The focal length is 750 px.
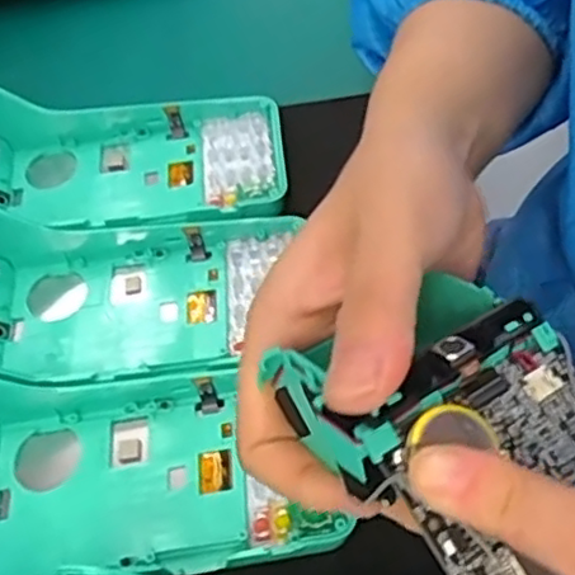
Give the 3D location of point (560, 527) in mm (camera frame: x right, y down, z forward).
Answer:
(59, 51, 160)

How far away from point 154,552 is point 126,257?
13.9 cm

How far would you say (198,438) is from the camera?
31.8cm

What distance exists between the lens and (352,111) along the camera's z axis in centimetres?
41.8

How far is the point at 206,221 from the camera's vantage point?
35.9cm

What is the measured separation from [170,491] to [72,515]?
3.9 cm

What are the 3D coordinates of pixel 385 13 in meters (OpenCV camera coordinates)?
(0.047, -0.131, 0.348)

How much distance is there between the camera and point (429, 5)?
1.034 ft

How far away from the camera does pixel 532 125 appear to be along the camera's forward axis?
1.117 ft

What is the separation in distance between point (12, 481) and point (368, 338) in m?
0.195

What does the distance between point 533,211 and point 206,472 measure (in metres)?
0.240

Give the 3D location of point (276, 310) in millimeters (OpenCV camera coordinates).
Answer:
(-3, 7, 237)

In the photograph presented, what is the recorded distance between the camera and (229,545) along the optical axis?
0.292 meters

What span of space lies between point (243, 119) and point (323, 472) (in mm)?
235

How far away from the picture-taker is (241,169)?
0.389 m

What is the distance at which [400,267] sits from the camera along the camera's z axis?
8.23 inches

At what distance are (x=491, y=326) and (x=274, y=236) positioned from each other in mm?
170

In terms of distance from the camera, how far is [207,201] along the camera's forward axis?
37.9cm
